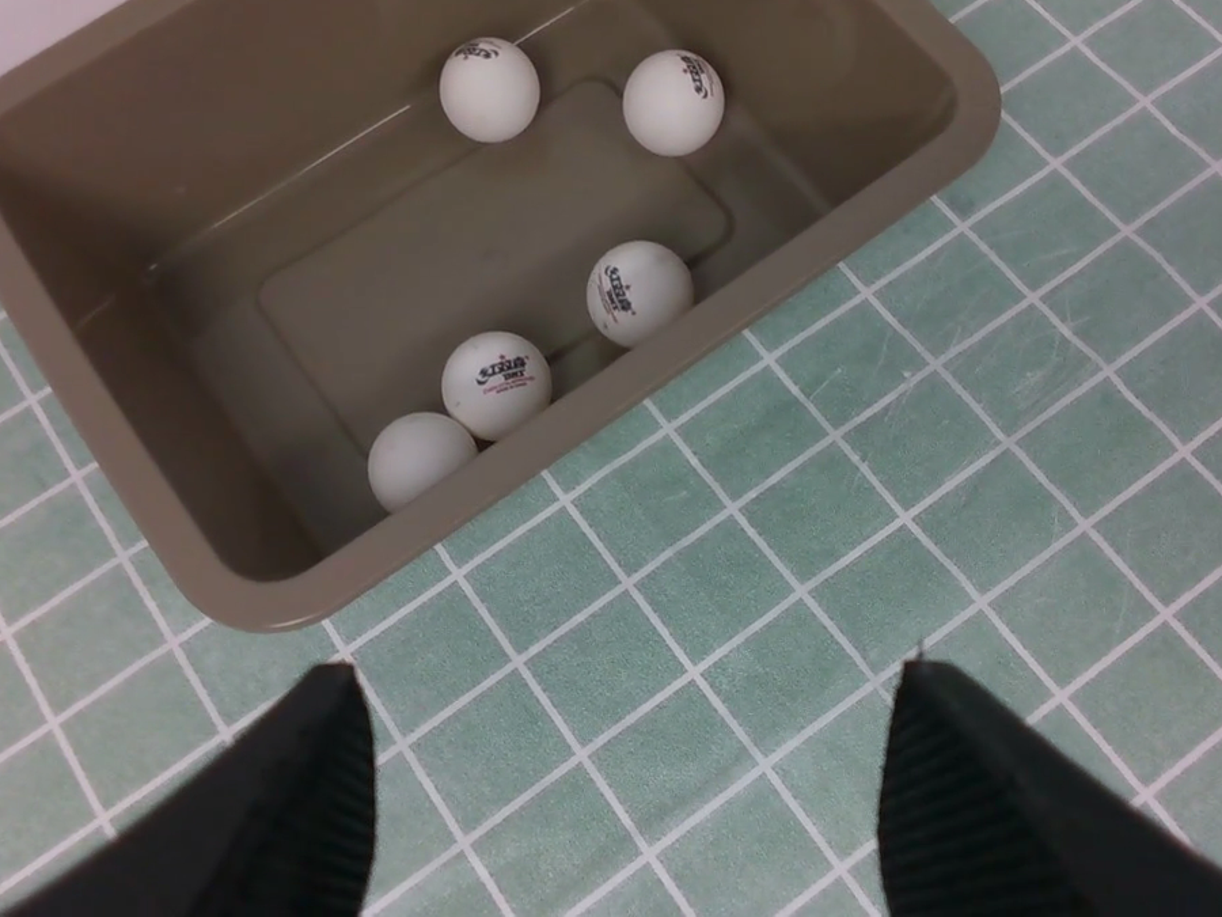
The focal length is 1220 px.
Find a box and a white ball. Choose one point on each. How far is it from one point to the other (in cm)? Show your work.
Box: pixel (246, 232), depth ≈ 49.7 cm
White ball: pixel (488, 86), depth ≈ 48.0 cm
Difference across the image ≈ 11.3 cm
Depth difference = 49.7 − 48.0 = 1.7 cm
Straight-line distance = √(difference across the image² + depth difference²) = √(11.3² + 1.7²) = 11.4 cm
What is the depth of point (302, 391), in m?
0.47
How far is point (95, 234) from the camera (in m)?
0.46
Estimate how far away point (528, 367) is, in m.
0.43
